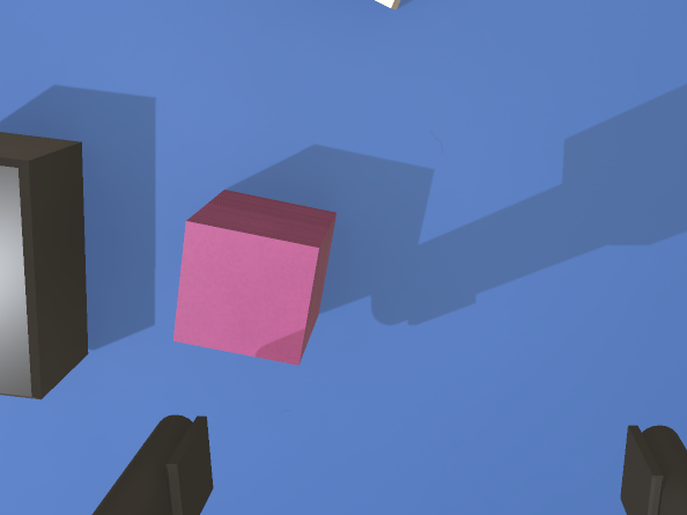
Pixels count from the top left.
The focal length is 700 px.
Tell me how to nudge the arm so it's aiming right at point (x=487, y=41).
0.016 m to the right and 0.083 m up
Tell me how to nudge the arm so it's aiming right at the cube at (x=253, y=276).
0.036 m to the left and 0.033 m up
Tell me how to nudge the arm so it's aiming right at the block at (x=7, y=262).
0.092 m to the left and 0.035 m up
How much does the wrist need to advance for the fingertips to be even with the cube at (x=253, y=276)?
about 0.019 m
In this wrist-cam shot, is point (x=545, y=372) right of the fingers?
yep
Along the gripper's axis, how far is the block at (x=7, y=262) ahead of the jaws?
about 0.020 m
